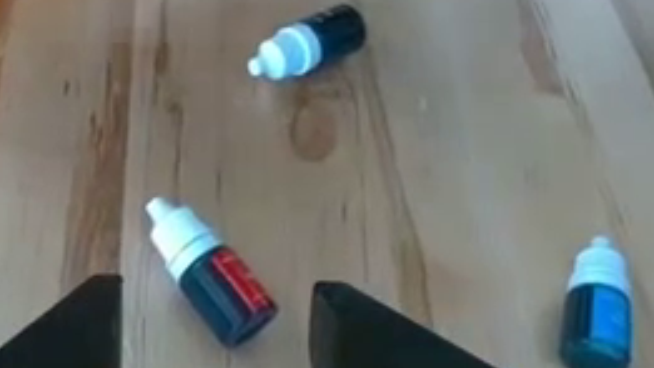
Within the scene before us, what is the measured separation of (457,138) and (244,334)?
130 mm

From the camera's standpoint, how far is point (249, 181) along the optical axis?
270 millimetres

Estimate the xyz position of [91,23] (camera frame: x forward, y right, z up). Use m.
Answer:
(0.286, -0.086, 0.059)

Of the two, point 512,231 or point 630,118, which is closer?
point 512,231

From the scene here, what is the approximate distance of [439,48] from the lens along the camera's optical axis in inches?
13.61

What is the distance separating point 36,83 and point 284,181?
90 millimetres

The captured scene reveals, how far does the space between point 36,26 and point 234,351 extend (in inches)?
5.40

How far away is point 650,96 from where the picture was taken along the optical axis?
37.2 centimetres

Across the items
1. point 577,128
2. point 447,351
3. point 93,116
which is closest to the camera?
point 447,351

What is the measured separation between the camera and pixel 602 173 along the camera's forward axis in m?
0.33

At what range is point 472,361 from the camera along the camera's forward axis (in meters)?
0.09

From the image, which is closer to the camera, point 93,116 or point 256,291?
point 256,291

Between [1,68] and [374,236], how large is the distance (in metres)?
0.14

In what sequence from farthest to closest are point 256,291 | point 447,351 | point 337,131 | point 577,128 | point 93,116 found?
point 577,128
point 337,131
point 93,116
point 256,291
point 447,351

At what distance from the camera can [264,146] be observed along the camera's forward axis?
0.28 meters

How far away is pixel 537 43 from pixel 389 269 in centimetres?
15.0

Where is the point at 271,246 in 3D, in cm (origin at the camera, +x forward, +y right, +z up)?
(25.8, -1.8, -2.0)

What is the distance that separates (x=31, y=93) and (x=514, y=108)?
0.19 metres

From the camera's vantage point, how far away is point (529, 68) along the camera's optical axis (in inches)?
14.07

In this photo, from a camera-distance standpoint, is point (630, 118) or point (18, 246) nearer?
point (18, 246)

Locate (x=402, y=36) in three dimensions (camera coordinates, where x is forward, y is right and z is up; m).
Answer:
(0.342, 0.028, 0.060)

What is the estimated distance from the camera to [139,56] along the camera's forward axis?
285mm

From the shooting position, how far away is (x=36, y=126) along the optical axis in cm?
25.1
